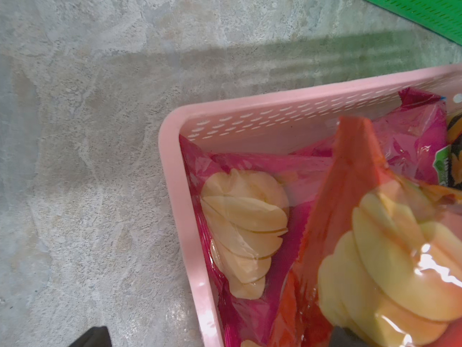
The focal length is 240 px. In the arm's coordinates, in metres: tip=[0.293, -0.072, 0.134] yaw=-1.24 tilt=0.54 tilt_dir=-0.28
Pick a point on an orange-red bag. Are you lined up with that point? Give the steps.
Orange-red bag: pixel (433, 267)
Going straight down, the gripper lands at: (199, 293)
Gap right in the picture ≈ 0.058 m
Gap up in the picture ≈ 0.031 m
Picture right, in the arm's axes = (cos(yaw), sin(yaw)) = (cos(-1.24), sin(-1.24)) = (0.325, -0.946)
Picture up, in the arm's axes = (-sin(yaw), cos(yaw)) = (0.946, 0.325)
Move = gap right × picture right + gap up × picture up = 0.058 × (0.325, -0.946) + 0.031 × (0.946, 0.325) = (0.048, -0.045) m
Target = tip + move = (0.293, -0.072) + (0.048, -0.045) = (0.341, -0.117) m
Length of the move = √(0.048² + (-0.045)²) = 0.066 m
Lined up (within 0.02 m)? 0.066 ≥ 0.02, so no
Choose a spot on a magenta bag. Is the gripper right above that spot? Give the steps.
Magenta bag: pixel (412, 129)
Going straight down, the gripper lands at: (199, 293)
Gap right in the picture ≈ 0.161 m
Gap up in the picture ≈ 0.096 m
Picture right, in the arm's axes = (cos(yaw), sin(yaw)) = (cos(-1.24), sin(-1.24)) = (0.325, -0.946)
Picture up, in the arm's axes = (-sin(yaw), cos(yaw)) = (0.946, 0.325)
Move = gap right × picture right + gap up × picture up = 0.161 × (0.325, -0.946) + 0.096 × (0.946, 0.325) = (0.143, -0.121) m
Target = tip + move = (0.293, -0.072) + (0.143, -0.121) = (0.436, -0.193) m
Length of the move = √(0.143² + (-0.121)²) = 0.187 m
Lined up (within 0.02 m)? 0.187 ≥ 0.02, so no
